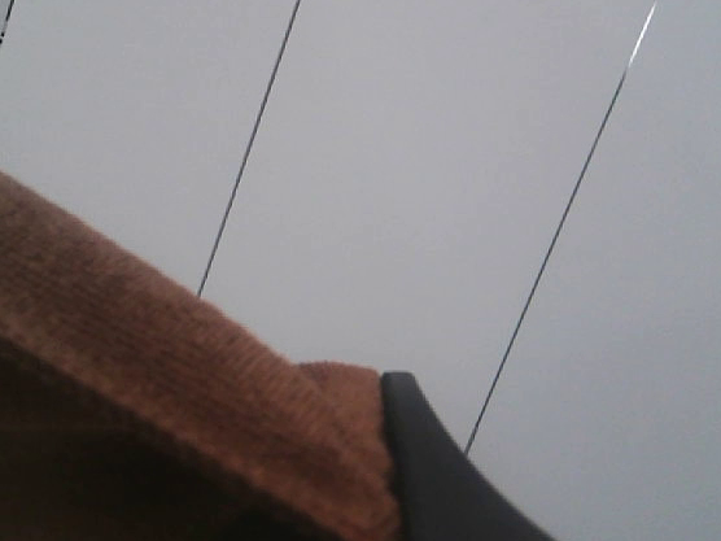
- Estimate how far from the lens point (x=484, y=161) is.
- around 597 mm
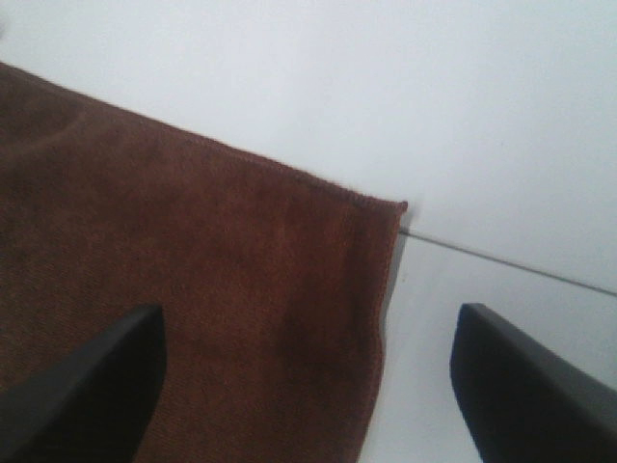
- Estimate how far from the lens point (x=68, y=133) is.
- around 228 mm
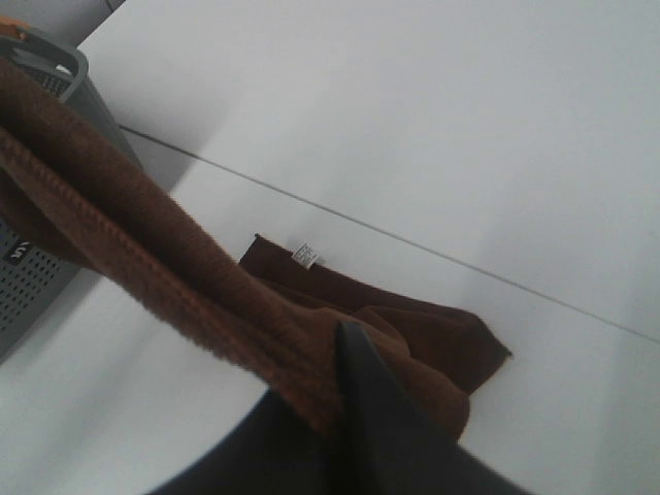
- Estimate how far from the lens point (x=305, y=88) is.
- around 718 mm
